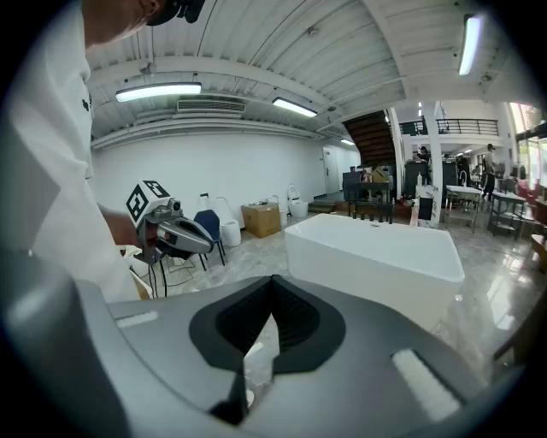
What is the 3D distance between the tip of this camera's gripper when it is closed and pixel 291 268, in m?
1.417

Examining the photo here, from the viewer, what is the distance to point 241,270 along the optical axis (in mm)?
1681

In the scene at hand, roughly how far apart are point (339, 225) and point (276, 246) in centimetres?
117.1

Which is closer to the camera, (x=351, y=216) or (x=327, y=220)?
(x=327, y=220)

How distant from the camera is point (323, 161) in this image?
15.876ft

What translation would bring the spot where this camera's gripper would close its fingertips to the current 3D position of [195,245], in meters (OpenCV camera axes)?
(-0.126, 0.001, 0.088)

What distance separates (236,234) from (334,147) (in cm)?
553.8

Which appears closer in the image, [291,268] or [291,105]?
[291,268]

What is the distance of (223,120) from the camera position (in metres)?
2.169

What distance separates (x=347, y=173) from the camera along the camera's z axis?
3.341 meters

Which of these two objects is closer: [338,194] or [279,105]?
[279,105]

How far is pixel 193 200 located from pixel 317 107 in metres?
3.654

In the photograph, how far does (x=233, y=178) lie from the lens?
115.68 inches

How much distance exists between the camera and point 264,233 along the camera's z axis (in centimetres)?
264.1

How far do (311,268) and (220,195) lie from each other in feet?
8.118

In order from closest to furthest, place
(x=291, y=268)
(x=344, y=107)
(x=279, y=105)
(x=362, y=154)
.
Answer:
(x=291, y=268)
(x=279, y=105)
(x=344, y=107)
(x=362, y=154)

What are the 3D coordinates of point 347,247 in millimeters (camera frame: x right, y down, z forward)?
(524, 249, 846)

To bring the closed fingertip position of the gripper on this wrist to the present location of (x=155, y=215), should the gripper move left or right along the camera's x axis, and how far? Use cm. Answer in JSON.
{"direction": "left", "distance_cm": 19.7}

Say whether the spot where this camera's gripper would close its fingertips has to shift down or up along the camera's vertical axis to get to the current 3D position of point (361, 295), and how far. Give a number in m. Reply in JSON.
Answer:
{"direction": "down", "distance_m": 0.546}

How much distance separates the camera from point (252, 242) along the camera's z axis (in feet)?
8.186

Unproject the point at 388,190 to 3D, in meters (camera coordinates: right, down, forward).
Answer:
(2.368, -0.473, 2.166)

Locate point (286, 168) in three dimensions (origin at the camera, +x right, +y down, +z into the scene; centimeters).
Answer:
(36.6, -137.0, 381.4)

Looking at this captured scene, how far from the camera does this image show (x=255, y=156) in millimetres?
3202

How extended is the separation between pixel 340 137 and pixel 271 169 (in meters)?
3.261

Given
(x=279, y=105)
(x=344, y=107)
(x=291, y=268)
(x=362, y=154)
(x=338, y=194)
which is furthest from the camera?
(x=338, y=194)

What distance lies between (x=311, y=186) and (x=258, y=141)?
95.50 inches

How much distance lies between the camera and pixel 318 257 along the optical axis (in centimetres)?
103.4
